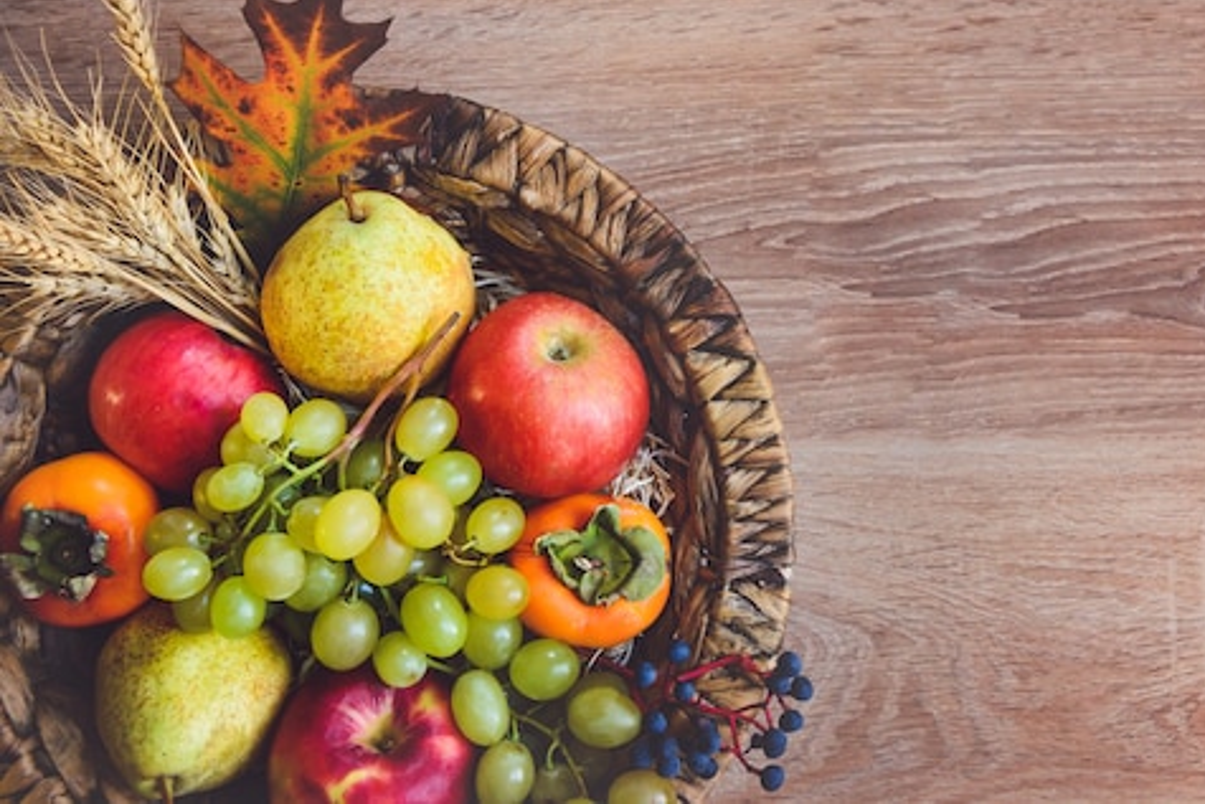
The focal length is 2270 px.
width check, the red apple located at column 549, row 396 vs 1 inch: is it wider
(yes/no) yes
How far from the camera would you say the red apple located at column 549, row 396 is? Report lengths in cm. approx. 84.0 centimeters
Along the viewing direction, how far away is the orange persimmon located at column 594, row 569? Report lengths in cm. approx. 82.8 centimeters
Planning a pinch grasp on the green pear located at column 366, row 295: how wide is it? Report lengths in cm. approx. 7.3 centimeters
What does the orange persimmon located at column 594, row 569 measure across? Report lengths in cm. approx. 5.9 centimeters
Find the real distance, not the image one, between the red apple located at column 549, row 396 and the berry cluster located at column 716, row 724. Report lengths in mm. approx. 136 millimeters
